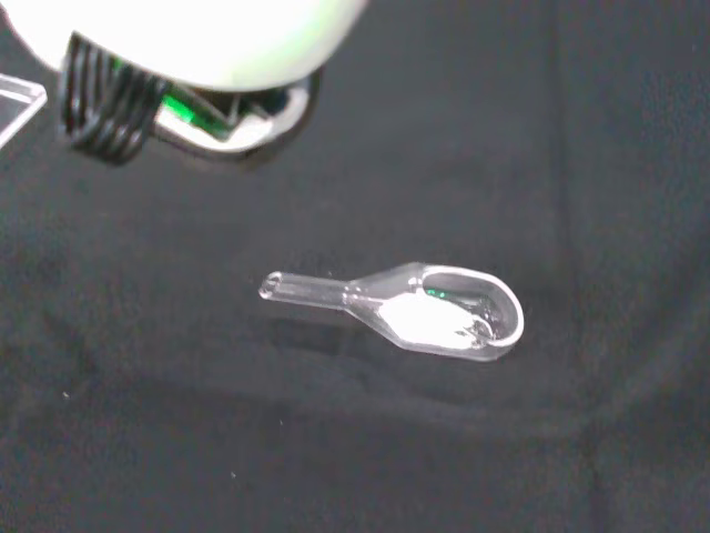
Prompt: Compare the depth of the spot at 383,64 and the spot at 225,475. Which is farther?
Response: The farther one is the spot at 383,64.

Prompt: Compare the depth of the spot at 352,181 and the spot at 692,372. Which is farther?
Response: The farther one is the spot at 352,181.

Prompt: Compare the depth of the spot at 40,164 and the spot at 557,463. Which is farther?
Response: The farther one is the spot at 40,164.

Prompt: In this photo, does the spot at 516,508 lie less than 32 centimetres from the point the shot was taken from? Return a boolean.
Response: True

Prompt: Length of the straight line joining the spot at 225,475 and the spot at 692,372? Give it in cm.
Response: My estimate is 18.9 centimetres.

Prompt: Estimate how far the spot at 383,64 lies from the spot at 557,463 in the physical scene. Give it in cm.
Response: Best guess: 24.2 centimetres.

